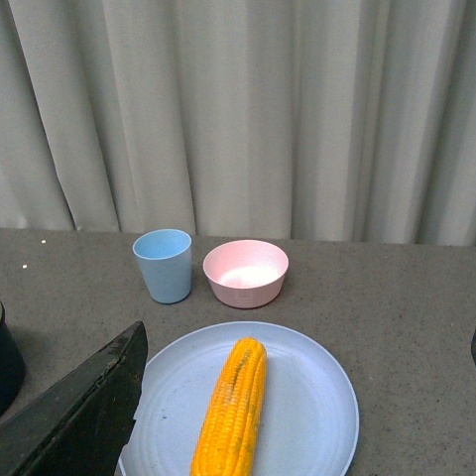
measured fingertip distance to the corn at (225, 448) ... 0.259 metres
